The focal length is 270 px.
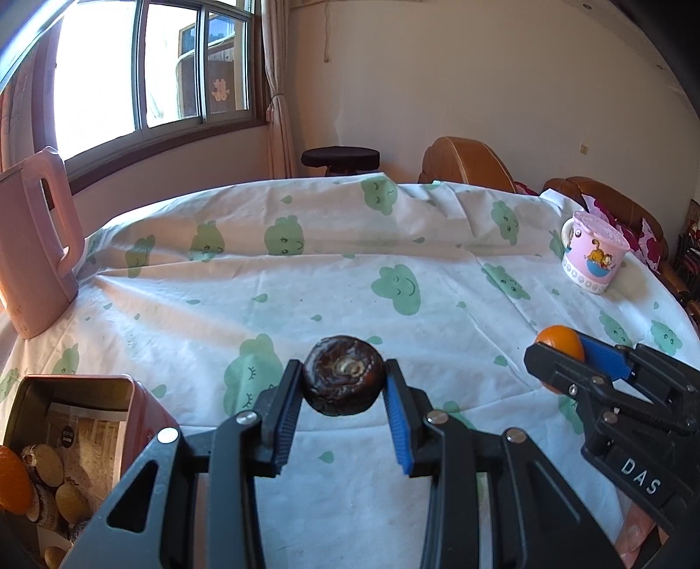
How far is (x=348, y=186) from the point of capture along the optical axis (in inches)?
11.86

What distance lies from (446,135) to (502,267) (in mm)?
2214

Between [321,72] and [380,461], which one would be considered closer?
[380,461]

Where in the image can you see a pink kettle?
(33, 245)

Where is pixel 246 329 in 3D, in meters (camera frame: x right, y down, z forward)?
(-0.074, 0.023, 0.196)

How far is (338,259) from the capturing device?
0.904ft

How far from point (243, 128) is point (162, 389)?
78.45 inches

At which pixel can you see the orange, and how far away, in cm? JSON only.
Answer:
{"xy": [559, 339], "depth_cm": 10.8}

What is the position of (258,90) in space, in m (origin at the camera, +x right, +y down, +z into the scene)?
(-0.671, -1.671, 1.577)

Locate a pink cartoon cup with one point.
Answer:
(593, 251)

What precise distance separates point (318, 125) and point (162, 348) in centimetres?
245.5

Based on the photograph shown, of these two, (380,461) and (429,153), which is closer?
(380,461)

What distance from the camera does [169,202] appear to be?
0.941 ft

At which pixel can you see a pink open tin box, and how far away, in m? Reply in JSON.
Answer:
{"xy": [140, 407], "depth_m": 0.099}

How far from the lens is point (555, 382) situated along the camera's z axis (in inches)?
3.67

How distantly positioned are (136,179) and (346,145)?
1.80 metres

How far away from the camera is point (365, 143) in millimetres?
2076

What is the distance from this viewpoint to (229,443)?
0.06 meters

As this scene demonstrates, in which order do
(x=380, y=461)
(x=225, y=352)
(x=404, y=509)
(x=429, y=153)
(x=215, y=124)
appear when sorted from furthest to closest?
(x=429, y=153) > (x=215, y=124) > (x=225, y=352) > (x=380, y=461) > (x=404, y=509)

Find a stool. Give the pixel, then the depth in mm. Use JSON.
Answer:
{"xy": [340, 157], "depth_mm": 1722}

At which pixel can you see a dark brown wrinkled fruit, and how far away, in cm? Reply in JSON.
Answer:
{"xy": [343, 379], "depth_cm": 10.4}

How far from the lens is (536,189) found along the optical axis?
74.23 inches

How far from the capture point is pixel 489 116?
1.63m
